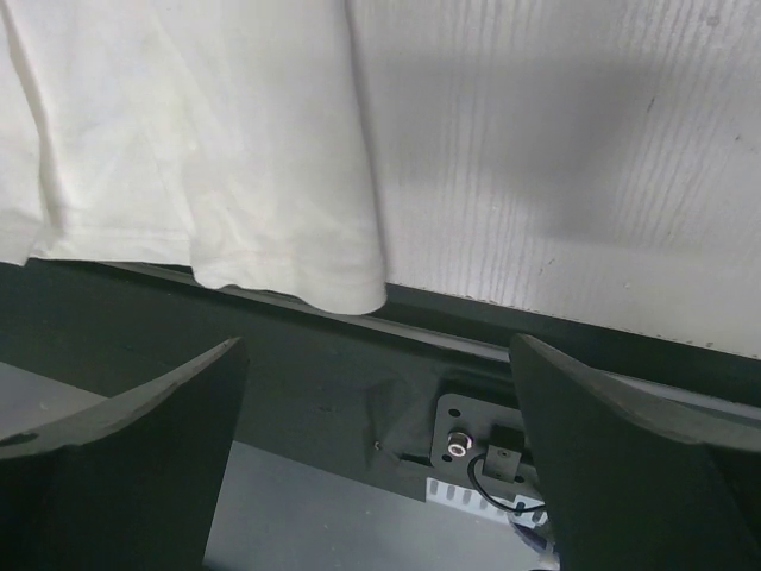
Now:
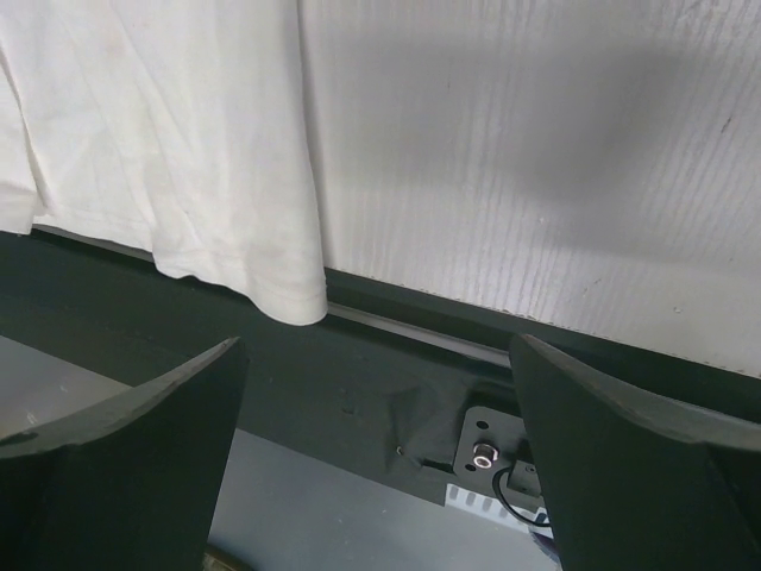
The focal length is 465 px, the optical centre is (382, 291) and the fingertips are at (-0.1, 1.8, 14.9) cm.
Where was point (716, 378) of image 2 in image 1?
[669, 352]
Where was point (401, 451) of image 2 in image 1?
[379, 446]
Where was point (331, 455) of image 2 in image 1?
[312, 456]
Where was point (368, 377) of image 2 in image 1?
[343, 373]
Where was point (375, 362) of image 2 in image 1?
[350, 356]
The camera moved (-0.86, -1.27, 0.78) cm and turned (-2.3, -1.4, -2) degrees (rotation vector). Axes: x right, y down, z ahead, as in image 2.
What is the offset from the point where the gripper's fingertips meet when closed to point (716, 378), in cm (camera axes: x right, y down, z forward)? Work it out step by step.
Same point in image 1: (669, 352)
Lens distortion: small
Without the rotation = (669, 352) rotated by (2.3, 1.4, 2) degrees = (681, 344)
Parallax in x = 681 - 716 = -35 px
Pixels from centre = 681 - 382 = 299 px
Depth = (focal length · move right - pixels from centre · move ahead) / parallax = (465 · (-0.86) - 299 · 0.78) / (-35) = (-399.9 - 233.22) / (-35) = -633.12 / (-35) = 18.1 cm
Right of the camera ≈ 13.2 cm
Down from the camera ≈ 3.4 cm
Offset = (right, down, depth) - fingertips = (13.2, 3.4, 18.1) - (-0.1, 1.8, 14.9) = (13.3, 1.6, 3.2) cm
Is that point where the fingertips would close? no
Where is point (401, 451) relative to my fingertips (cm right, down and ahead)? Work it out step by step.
Same point in image 1: (379, 446)
Lens distortion: small
Without the rotation = (379, 446) rotated by (2.3, 1.4, 2) degrees = (385, 426)
Parallax in y = 426 - 451 = -25 px
Pixels from centre = 426 - 291 = 135 px
Depth = (focal length · move down - pixels from centre · move ahead) / parallax = (465 · (-1.27) - 135 · 0.78) / (-25) = (-590.55 - 105.3) / (-25) = -695.85 / (-25) = 27.8 cm
Right of the camera = (x - centre x) · depth / focal length = (401 - 382) · 27.8 / 465 = 1.1 cm
Down from the camera = (y - centre y) · depth / focal length = (451 - 291) · 27.8 / 465 = 9.6 cm
Offset = (right, down, depth) - fingertips = (1.1, 9.6, 27.8) - (-0.1, 1.8, 14.9) = (1.2, 7.8, 12.9) cm
Is that point where the fingertips would close? no
